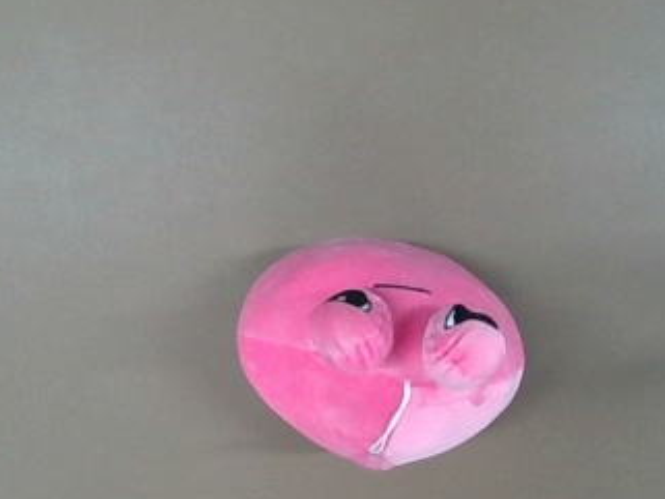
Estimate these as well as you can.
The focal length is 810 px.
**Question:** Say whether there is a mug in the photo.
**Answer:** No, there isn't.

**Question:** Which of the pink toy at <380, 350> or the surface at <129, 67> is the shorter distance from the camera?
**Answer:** pink toy at <380, 350>

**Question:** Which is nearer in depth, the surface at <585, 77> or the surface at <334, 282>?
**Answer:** surface at <334, 282>

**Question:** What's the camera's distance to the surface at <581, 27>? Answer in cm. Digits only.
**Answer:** 59.9

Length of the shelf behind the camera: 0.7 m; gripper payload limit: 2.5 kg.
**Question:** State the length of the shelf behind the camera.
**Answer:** 0.7 m

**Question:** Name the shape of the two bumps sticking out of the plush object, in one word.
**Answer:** Round

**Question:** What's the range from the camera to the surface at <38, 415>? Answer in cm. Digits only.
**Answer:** 61.1

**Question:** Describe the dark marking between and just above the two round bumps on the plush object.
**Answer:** It is a short, thin, dark line.

